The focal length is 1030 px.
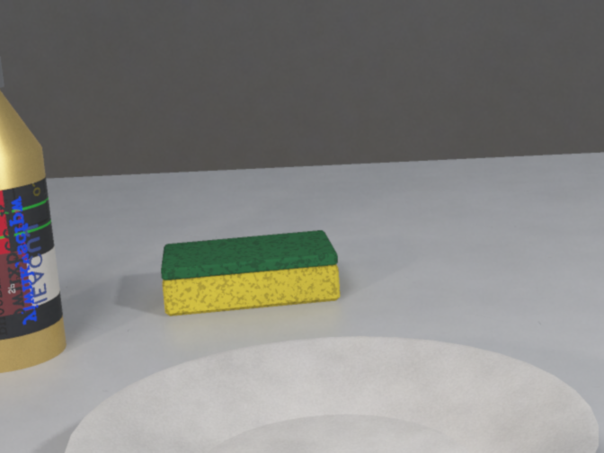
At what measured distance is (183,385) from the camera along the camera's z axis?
14.71 inches

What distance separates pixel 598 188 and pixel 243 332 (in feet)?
1.222

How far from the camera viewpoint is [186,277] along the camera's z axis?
51.2cm

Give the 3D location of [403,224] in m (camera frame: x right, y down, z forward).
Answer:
(0.067, -0.001, 0.685)

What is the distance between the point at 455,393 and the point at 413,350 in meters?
0.029

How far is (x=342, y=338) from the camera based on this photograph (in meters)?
0.401

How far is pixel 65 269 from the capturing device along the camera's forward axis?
62.8cm

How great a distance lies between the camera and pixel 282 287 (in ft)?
1.699

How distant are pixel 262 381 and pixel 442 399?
6.7cm

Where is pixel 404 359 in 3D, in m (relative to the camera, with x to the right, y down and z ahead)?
(0.038, 0.050, 0.386)

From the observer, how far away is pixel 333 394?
0.380 m

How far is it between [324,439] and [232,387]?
0.045 m

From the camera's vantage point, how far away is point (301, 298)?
52.0cm

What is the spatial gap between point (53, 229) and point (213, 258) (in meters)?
0.260

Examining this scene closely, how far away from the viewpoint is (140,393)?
362 millimetres

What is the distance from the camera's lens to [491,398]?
1.161ft

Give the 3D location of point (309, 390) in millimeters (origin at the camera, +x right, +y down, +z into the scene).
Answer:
(3, 61, 382)

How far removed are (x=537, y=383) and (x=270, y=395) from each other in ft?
0.314
